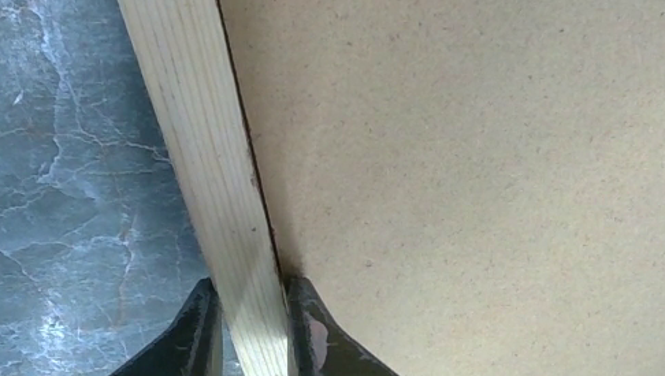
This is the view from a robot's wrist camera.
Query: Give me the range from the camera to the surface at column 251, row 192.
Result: The camera is 12.3 cm from the surface at column 251, row 192.
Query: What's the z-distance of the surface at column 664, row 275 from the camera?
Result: 18.7 cm from the camera.
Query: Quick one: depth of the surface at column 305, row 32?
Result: Roughly 11.8 cm from the viewpoint.
